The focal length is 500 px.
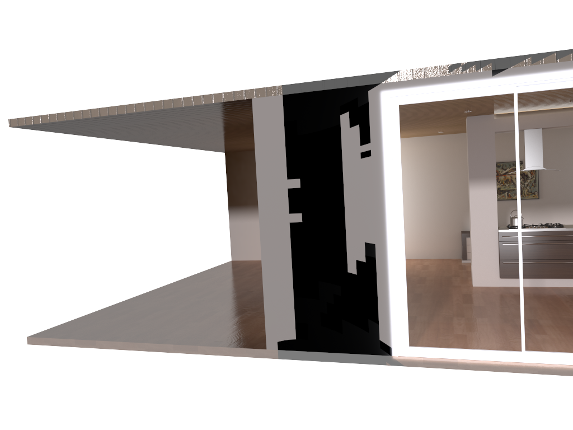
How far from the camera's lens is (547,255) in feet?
24.7

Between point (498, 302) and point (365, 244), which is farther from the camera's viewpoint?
point (498, 302)

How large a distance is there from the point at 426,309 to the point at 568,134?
5802 millimetres

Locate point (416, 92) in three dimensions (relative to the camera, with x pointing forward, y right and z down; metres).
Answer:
(4.74, 1.24, -1.17)

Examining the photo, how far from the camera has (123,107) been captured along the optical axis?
575 centimetres

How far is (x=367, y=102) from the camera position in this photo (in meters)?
4.88

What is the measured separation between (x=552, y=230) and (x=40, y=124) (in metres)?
7.33

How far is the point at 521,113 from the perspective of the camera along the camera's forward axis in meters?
7.60

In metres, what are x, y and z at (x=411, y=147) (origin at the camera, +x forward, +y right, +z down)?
(10.94, 2.76, -1.49)

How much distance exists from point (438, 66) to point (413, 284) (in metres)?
4.56

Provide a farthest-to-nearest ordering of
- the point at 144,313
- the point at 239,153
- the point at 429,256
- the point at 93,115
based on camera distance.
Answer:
the point at 239,153, the point at 429,256, the point at 144,313, the point at 93,115

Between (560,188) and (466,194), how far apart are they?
1.80 meters

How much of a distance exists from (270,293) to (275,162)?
1.41 m

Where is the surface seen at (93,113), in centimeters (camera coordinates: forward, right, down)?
(588, -229, -120)

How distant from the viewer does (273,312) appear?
5337mm

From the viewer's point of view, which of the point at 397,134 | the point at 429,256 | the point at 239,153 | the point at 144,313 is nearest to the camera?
the point at 397,134

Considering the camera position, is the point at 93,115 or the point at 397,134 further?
the point at 93,115

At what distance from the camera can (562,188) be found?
10079 millimetres

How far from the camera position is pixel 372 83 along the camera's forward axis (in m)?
4.85

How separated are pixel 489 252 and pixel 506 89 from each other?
3952mm

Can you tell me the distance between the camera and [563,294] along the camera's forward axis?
712 centimetres

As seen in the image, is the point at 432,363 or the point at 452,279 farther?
the point at 452,279

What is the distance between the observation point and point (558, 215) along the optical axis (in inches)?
399
